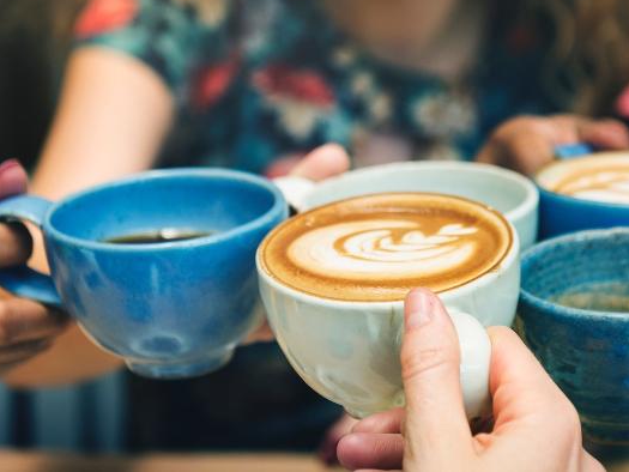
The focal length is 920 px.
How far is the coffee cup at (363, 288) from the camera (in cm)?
35.7
